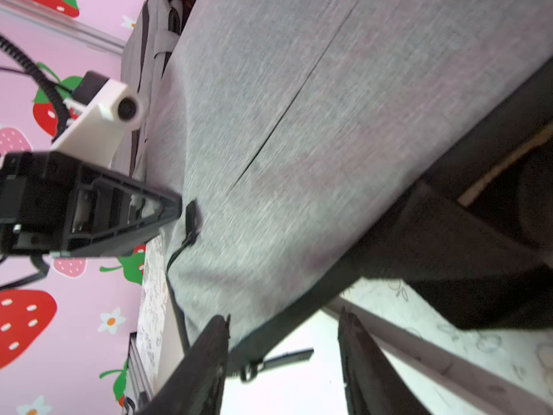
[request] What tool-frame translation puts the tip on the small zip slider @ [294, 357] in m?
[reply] right by 0.008 m, down by 0.083 m and forward by 0.041 m
